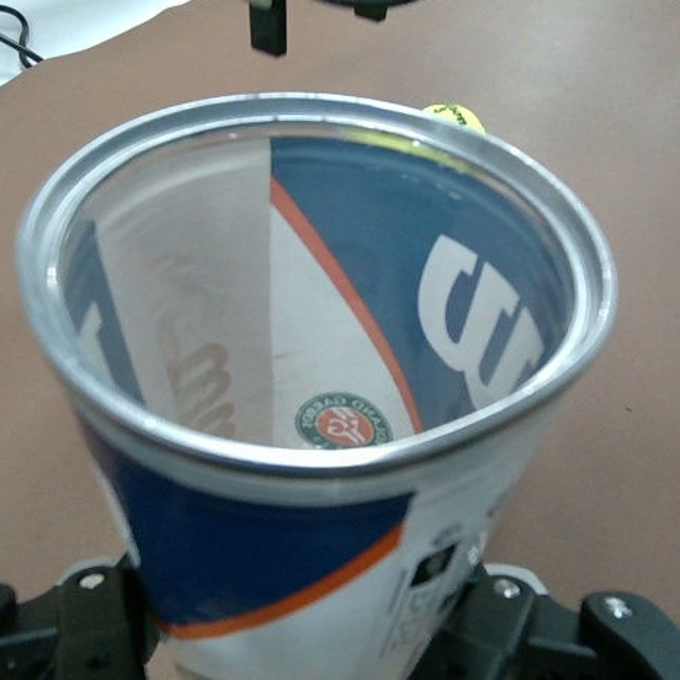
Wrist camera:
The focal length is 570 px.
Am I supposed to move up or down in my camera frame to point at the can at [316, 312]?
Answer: Up
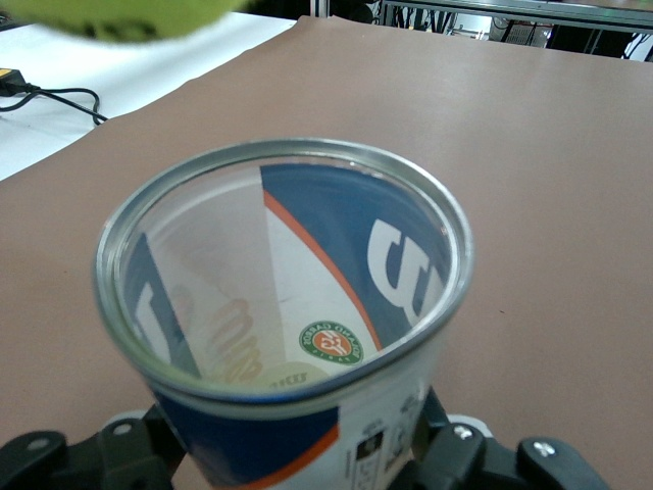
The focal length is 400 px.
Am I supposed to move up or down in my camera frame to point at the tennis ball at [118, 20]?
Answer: Up
